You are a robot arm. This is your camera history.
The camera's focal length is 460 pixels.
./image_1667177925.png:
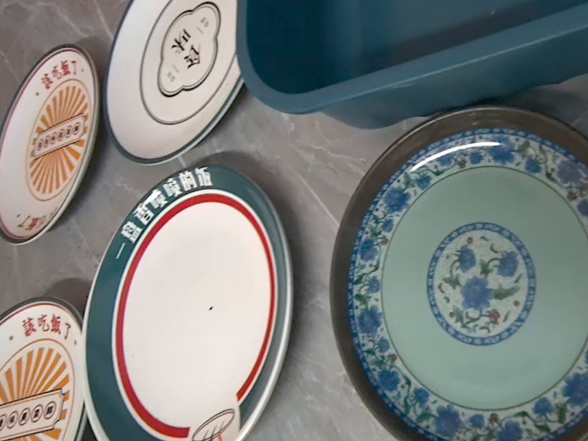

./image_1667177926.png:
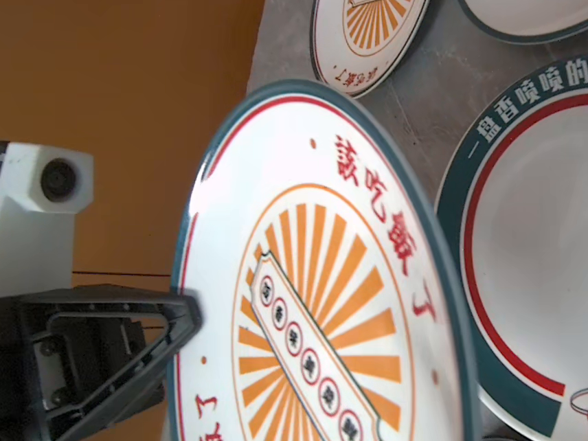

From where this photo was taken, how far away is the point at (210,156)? roughly 20.6 cm
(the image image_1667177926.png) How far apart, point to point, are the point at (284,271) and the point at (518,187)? roughly 15.5 cm
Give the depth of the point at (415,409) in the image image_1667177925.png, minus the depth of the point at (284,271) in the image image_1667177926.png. 3.2 cm
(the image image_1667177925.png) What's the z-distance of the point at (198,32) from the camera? roughly 39.6 cm
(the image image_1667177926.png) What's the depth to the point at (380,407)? roughly 13.3 cm
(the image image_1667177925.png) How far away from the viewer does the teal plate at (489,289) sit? roughly 20.3 cm
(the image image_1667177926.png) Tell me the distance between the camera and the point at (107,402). roughly 23.5 cm
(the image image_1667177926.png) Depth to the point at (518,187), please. roughly 25.0 cm
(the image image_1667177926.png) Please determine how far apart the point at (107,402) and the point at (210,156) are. roughly 11.4 cm
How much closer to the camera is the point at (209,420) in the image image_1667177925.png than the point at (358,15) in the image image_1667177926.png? 11.3 cm
